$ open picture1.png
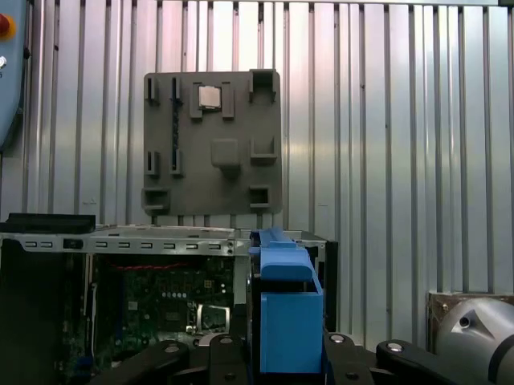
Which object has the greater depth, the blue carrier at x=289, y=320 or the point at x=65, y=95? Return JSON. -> {"estimate": "point at x=65, y=95"}
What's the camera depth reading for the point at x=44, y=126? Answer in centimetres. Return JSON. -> {"estimate_cm": 48.8}
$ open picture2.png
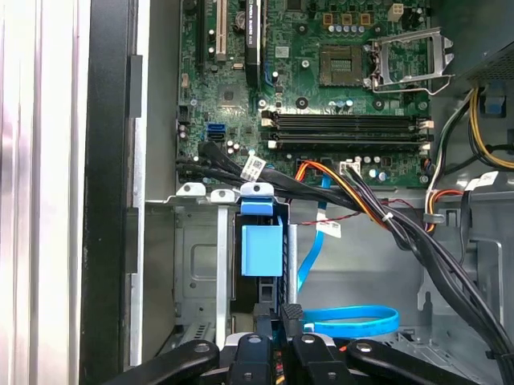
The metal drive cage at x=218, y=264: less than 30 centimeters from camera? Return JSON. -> {"estimate": true}
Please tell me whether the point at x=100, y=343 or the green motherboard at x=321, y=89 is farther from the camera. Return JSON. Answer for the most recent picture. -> {"estimate": "green motherboard at x=321, y=89"}
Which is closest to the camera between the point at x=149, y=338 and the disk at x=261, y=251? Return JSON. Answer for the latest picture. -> {"estimate": "disk at x=261, y=251"}
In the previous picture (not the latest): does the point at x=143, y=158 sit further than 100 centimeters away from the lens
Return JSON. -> {"estimate": false}
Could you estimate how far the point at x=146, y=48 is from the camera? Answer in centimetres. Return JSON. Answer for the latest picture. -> {"estimate_cm": 15.9}
